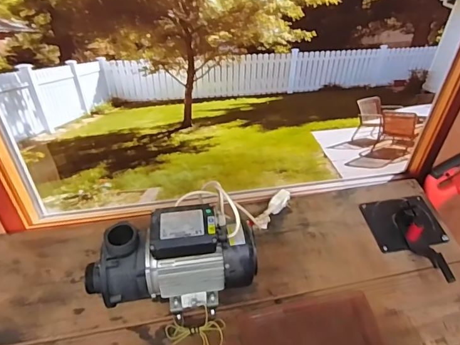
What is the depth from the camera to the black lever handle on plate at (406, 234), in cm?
98.9
